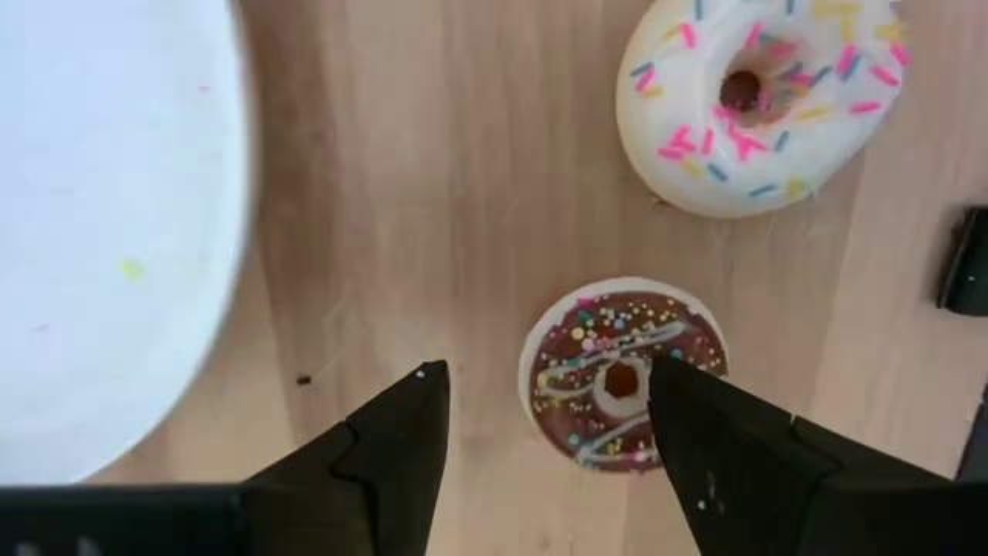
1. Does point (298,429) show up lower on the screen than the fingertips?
Yes.
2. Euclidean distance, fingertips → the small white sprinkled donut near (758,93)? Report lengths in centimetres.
From the fingertips, the distance to the small white sprinkled donut near (758,93) comes to 7.3 cm.
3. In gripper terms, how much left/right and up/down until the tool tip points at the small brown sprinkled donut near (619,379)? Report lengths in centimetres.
To point right at the small brown sprinkled donut near (619,379), I need to shift 1.7 cm to the right and 0.3 cm down.
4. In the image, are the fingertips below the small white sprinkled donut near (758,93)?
Yes.
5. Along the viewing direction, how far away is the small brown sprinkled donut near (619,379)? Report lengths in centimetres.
From the viewpoint of this photo, the small brown sprinkled donut near (619,379) is 11.1 cm away.
